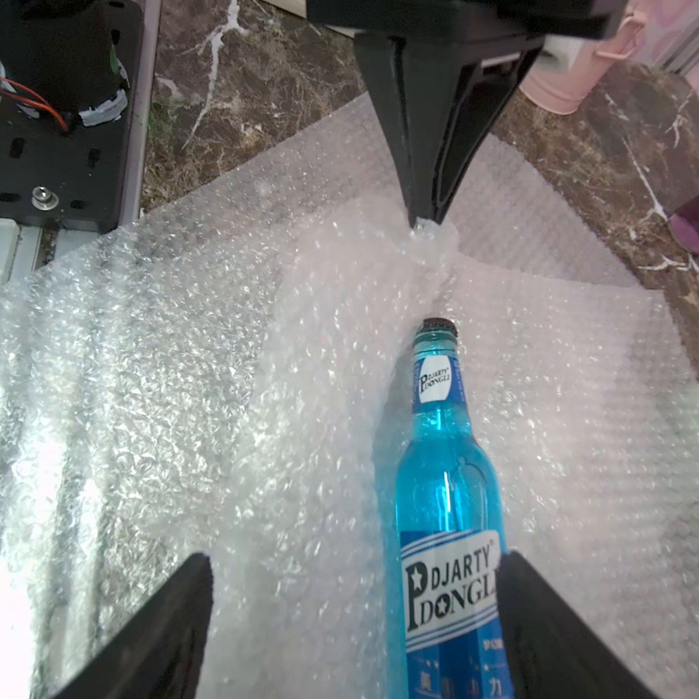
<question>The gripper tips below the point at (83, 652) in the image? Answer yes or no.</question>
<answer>no</answer>
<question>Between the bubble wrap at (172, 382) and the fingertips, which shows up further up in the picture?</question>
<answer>the bubble wrap at (172, 382)</answer>
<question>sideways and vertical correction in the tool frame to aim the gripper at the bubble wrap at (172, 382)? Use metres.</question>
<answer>left 0.103 metres, down 0.025 metres</answer>
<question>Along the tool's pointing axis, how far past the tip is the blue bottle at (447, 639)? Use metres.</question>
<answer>0.036 metres</answer>
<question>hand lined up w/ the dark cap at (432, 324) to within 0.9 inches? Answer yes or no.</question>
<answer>no</answer>
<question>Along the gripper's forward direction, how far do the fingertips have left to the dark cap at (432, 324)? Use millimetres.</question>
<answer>154 millimetres</answer>
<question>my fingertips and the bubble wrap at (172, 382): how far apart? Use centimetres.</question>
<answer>16.4 centimetres</answer>
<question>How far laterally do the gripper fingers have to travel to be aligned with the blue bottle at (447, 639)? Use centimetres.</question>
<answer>right 4.0 centimetres</answer>
